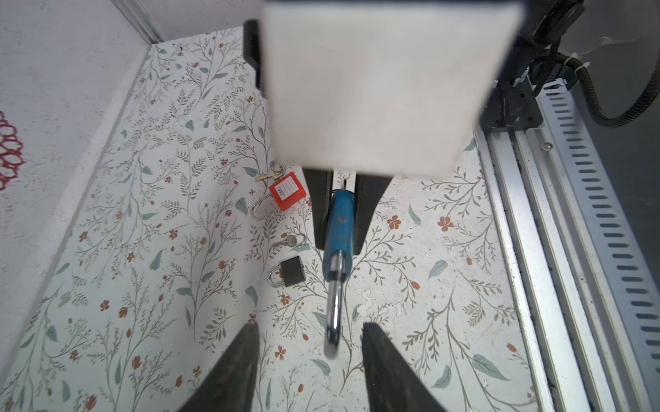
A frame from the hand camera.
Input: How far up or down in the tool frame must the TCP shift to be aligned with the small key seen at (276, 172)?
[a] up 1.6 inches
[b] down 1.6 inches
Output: b
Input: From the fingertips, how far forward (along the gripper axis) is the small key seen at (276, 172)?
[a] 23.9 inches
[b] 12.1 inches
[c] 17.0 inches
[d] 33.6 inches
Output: b
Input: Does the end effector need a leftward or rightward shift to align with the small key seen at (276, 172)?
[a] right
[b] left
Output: b
